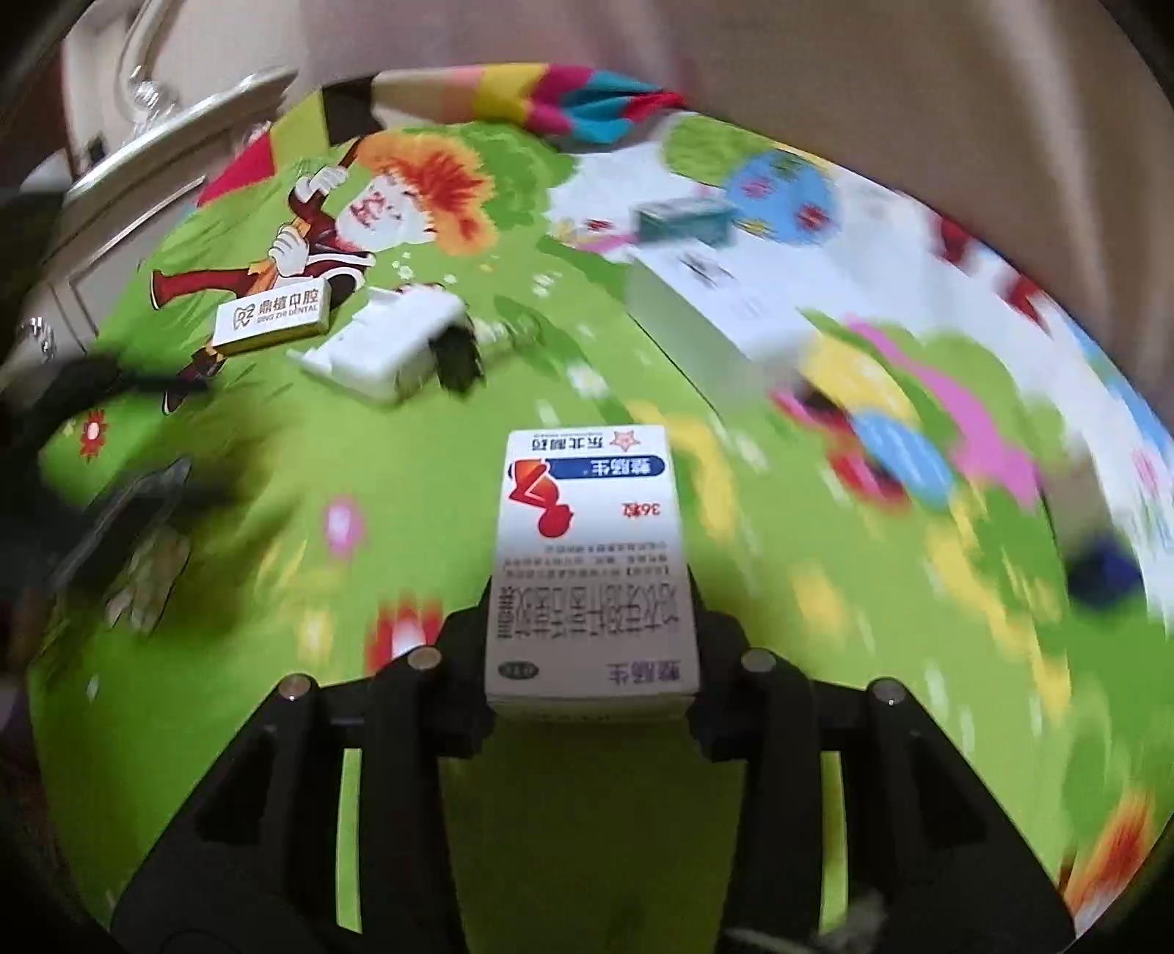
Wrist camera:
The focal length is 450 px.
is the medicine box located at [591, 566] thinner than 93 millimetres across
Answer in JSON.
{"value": true}

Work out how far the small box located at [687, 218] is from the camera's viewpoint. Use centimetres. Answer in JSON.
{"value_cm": 24.8}

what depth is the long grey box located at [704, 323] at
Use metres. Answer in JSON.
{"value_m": 0.161}

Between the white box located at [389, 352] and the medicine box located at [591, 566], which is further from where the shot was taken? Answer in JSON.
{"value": "white box"}

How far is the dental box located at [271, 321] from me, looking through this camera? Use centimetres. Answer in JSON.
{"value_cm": 19.9}

